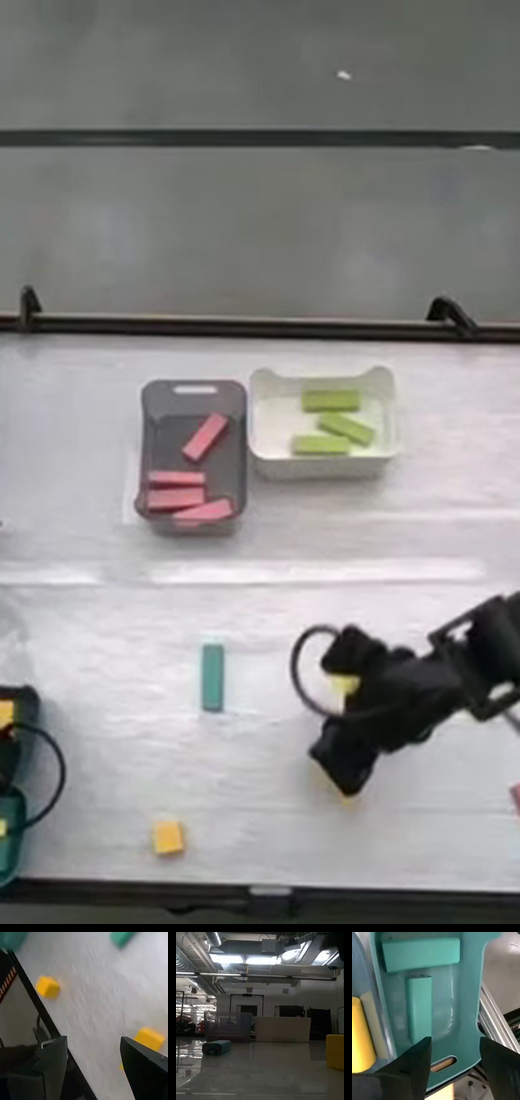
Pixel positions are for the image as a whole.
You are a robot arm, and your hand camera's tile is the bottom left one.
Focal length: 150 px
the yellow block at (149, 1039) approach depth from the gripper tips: 6.8 cm
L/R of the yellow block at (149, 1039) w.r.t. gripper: Right
